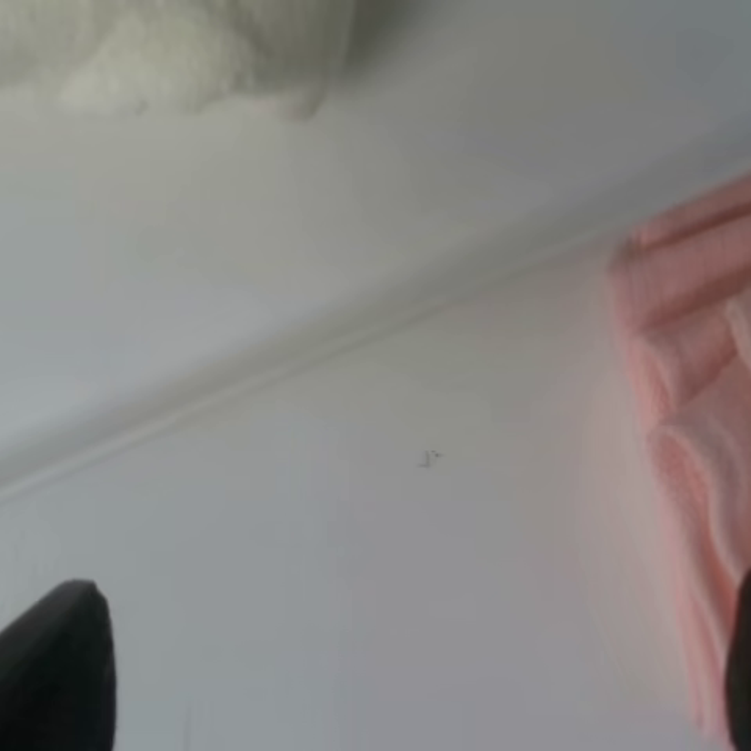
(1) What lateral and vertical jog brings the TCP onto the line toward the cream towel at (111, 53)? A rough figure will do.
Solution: Left: 38 millimetres, up: 67 millimetres
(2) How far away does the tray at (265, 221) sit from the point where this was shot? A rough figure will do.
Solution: Approximately 176 millimetres
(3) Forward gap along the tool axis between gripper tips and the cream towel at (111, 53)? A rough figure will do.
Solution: Approximately 28 millimetres
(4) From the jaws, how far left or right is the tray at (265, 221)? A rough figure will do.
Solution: Left: 25 millimetres
